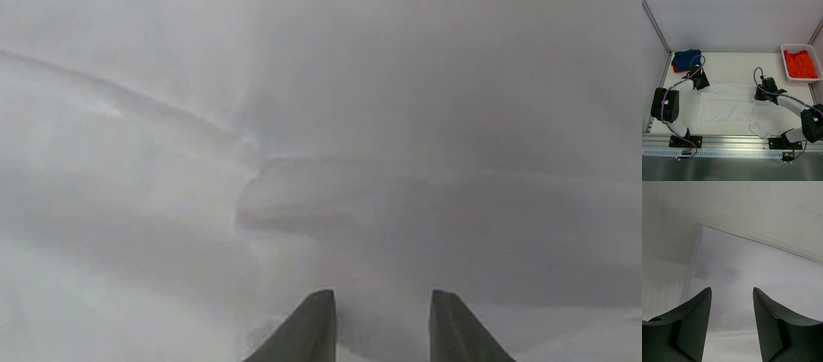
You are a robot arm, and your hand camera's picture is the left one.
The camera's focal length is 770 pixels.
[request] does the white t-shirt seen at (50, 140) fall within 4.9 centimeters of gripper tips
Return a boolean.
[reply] False
